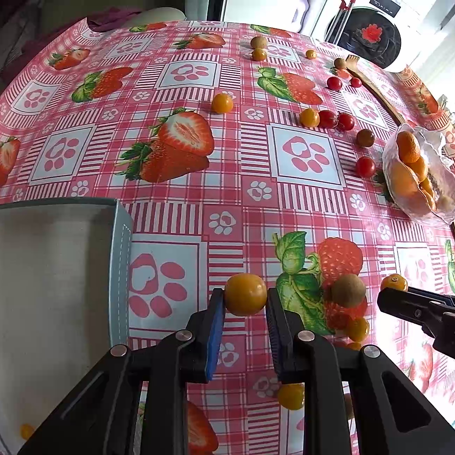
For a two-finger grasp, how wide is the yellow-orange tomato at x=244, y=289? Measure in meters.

0.02 m.

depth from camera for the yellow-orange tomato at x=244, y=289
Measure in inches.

4 in.

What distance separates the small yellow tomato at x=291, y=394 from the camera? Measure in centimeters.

12 cm.

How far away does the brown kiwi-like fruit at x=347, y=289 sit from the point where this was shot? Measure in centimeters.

14 cm.

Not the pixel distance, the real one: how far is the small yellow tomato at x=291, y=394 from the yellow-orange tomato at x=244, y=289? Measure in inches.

3 in.

